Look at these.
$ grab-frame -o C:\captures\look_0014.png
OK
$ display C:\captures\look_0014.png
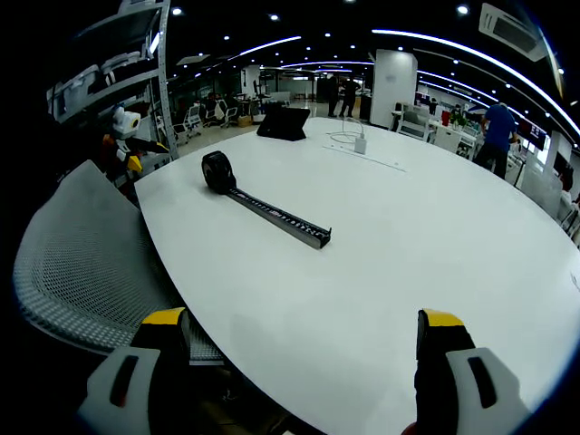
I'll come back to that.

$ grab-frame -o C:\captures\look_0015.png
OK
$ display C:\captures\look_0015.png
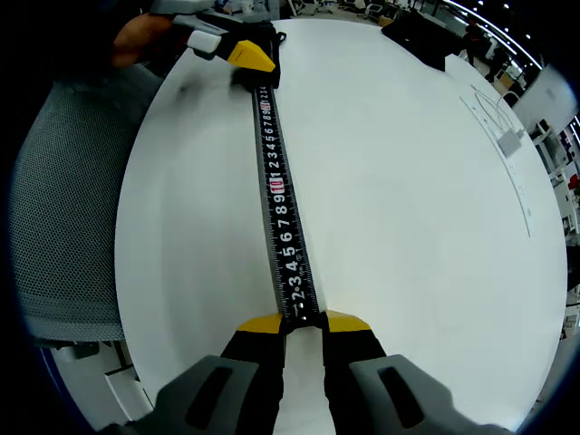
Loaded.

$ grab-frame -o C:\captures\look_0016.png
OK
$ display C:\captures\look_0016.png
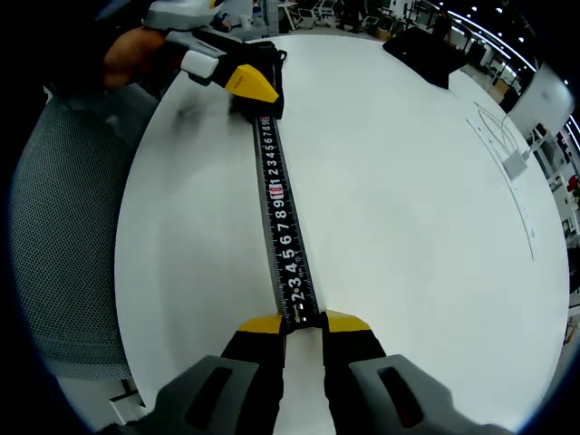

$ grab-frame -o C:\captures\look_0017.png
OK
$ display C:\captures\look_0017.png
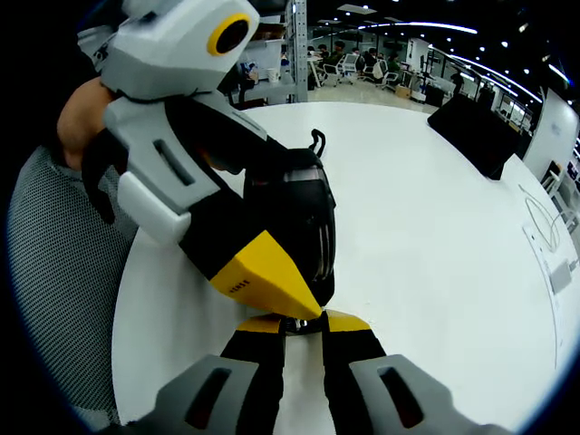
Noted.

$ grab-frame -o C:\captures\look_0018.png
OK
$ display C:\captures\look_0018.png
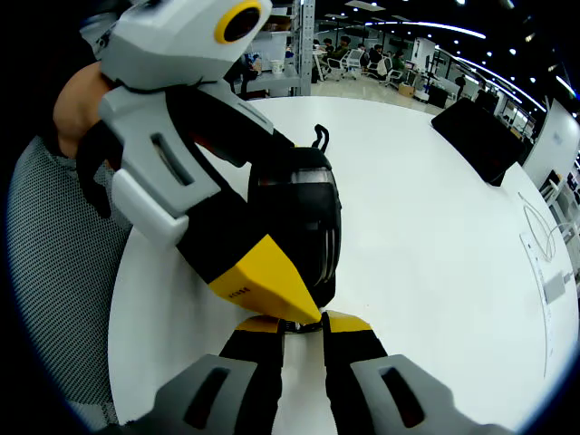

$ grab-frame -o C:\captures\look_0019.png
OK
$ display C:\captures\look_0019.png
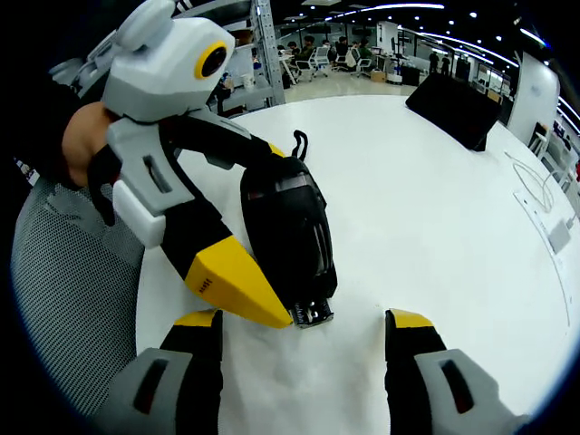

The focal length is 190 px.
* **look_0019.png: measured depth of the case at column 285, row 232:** 9.3 centimeters
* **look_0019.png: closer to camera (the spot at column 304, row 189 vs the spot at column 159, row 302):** The spot at column 304, row 189
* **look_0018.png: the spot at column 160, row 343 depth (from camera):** 9.9 centimeters
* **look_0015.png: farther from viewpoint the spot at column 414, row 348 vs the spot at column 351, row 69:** The spot at column 351, row 69
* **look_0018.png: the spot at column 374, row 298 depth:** 12.8 centimeters
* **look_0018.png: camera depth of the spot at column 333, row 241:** 8.2 centimeters
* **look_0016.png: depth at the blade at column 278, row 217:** 13.7 centimeters
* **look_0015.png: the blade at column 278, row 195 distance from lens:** 13.6 centimeters
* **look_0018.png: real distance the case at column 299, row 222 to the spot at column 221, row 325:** 10.0 centimeters
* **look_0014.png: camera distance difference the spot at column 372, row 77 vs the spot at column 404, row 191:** 400.1 centimeters
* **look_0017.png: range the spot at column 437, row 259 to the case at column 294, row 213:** 14.8 centimeters
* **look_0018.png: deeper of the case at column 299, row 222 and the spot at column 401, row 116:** The spot at column 401, row 116
